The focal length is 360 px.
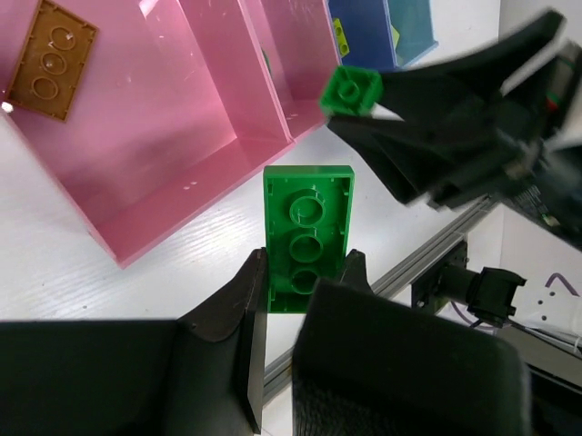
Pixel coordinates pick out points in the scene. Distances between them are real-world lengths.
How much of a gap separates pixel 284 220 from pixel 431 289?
57.8 centimetres

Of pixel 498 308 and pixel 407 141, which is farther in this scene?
pixel 498 308

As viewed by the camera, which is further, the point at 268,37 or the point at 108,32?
the point at 268,37

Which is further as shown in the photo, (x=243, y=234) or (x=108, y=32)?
(x=243, y=234)

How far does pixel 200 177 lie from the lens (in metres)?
0.27

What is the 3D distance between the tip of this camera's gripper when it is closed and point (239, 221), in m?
0.20

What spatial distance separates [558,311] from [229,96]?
0.52m

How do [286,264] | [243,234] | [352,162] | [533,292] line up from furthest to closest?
[533,292] → [352,162] → [243,234] → [286,264]

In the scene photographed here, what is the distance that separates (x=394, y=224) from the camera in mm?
529

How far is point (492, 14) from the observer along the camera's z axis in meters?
0.60

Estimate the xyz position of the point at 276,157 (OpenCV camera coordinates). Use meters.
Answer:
(-0.010, -0.047, 0.263)

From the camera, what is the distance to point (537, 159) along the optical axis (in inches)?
7.06

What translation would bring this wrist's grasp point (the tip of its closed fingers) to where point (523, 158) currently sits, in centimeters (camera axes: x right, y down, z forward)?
(11.3, -4.6, 1.4)

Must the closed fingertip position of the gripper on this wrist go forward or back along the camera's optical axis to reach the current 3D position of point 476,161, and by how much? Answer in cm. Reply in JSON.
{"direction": "forward", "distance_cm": 2.8}

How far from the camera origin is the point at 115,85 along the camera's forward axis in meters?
0.25

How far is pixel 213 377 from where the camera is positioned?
0.191 feet

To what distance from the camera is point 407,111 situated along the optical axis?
0.25m

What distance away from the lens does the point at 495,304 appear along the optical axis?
1.799 ft

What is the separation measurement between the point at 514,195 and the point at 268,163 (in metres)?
0.16

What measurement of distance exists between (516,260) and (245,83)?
82.9 centimetres

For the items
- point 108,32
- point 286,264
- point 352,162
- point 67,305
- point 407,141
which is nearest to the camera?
point 286,264

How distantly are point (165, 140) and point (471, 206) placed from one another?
63.2cm

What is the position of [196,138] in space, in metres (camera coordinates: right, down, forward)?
(-0.078, -0.068, 0.295)

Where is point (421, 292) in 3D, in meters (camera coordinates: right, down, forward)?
(0.225, 0.122, 0.614)

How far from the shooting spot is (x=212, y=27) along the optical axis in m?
0.25

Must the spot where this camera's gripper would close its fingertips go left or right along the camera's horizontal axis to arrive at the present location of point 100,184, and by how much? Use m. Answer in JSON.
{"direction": "left", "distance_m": 0.130}

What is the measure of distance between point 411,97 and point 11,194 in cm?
26.7
